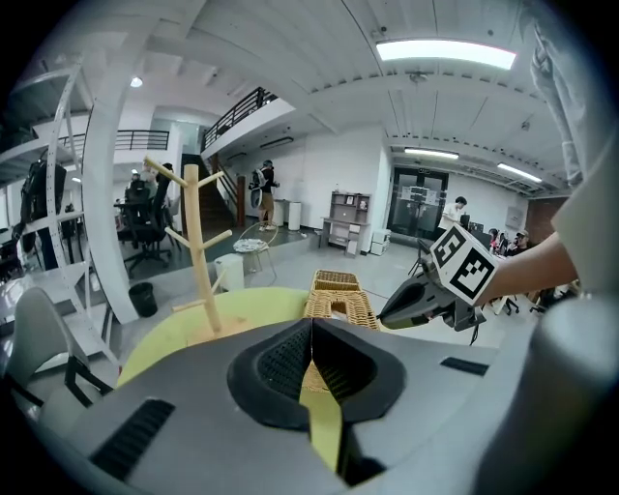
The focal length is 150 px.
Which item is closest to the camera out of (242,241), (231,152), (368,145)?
(242,241)

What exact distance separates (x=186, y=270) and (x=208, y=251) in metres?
0.541

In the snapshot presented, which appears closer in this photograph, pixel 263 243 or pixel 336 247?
pixel 263 243

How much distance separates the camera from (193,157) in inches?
175.27

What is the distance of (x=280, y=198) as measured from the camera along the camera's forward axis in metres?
4.180

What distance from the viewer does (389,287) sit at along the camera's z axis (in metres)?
1.933

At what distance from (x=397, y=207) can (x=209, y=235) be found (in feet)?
18.407

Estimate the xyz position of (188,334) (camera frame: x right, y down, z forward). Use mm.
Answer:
(-288, 210, 253)

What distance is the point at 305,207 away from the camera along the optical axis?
3.791 m

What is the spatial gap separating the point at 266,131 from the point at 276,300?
4273mm

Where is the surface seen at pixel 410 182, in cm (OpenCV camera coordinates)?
(343.1, -220.3, 419.4)

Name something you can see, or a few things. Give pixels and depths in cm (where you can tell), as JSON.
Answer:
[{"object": "box", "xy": [338, 301]}, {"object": "wooden peg stand", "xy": [198, 247], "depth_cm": 19.5}]

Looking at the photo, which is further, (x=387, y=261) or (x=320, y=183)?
(x=320, y=183)

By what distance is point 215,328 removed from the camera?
0.244 meters

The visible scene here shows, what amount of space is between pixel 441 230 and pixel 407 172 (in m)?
2.290

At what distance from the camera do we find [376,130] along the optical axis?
2.402 meters

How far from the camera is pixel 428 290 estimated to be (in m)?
0.186

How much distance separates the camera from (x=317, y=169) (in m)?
3.347
